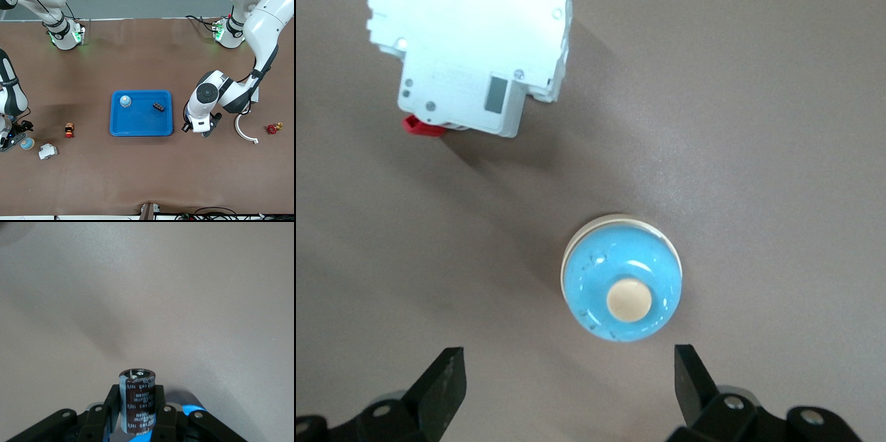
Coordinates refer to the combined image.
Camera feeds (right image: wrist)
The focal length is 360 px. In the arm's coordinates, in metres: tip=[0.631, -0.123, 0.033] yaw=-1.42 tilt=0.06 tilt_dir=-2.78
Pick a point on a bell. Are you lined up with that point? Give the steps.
Bell: pixel (620, 290)
Going straight down, the gripper lands at: (572, 315)
Gap right in the picture ≈ 0.024 m
Gap up in the picture ≈ 0.029 m
Picture right, in the arm's axes = (cos(yaw), sin(yaw)) = (cos(-1.42), sin(-1.42)) = (0.150, -0.989)
Picture up, in the arm's axes = (-sin(yaw), cos(yaw)) = (0.989, 0.150)
Move = gap right × picture right + gap up × picture up = 0.024 × (0.150, -0.989) + 0.029 × (0.989, 0.150) = (0.032, -0.019) m
New position = tip + move = (0.631, -0.123) + (0.032, -0.019) = (0.663, -0.142) m
Distance to move = √(0.032² + (-0.019)²) = 0.037 m
Lined up (within 0.02 m)? 0.037 ≥ 0.02, so no
